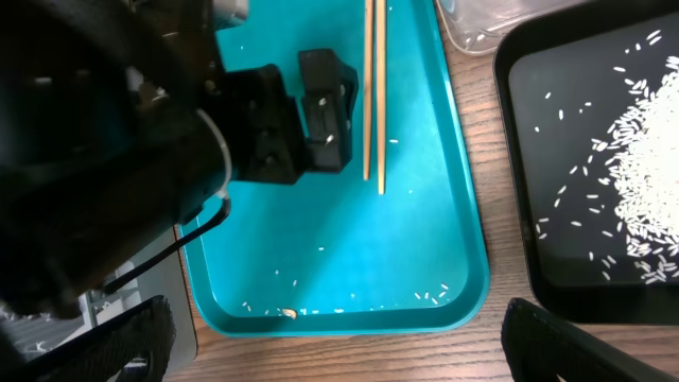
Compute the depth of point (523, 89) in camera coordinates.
Approximately 9.5 in.
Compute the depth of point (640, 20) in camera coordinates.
Approximately 8.3 in.
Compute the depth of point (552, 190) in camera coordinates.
Approximately 9.4 in.
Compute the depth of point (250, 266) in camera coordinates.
Approximately 13.9 in.
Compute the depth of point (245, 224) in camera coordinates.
Approximately 13.8 in.
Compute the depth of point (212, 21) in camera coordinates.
Approximately 6.6 in.
